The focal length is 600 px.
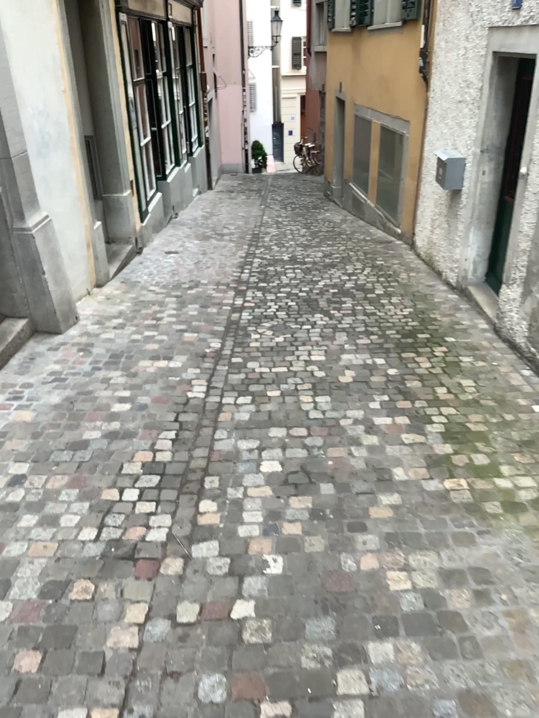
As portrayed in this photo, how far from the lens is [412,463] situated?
111 inches

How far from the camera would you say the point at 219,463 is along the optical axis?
2.91 meters

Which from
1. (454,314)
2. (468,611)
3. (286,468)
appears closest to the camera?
(468,611)

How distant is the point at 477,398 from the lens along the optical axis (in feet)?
11.3

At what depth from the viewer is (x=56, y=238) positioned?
463cm

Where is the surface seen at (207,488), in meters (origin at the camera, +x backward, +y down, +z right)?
(-2.71, 0.61, -0.27)

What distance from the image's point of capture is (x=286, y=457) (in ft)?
9.62

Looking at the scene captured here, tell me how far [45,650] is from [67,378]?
214 cm

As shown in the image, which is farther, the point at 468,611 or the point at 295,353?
the point at 295,353

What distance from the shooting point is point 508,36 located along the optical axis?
422 cm

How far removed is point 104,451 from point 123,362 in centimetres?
117

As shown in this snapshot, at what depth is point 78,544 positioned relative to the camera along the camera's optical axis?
2.34m

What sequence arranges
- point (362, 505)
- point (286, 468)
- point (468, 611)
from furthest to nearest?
point (286, 468) → point (362, 505) → point (468, 611)

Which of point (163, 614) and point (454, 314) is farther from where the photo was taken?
point (454, 314)

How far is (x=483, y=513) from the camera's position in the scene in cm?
244

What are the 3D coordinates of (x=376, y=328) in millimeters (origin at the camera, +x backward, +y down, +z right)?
(-4684, -179, 837)

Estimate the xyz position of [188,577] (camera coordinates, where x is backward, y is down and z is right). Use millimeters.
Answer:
(-2182, 820, -290)

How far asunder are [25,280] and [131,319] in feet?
2.88

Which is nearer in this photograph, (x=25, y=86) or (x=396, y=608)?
(x=396, y=608)

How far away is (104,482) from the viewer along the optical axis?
2.74 m

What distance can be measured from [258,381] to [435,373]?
1.12 meters

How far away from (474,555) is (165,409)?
1.86 m

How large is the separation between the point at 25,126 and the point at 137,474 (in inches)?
106
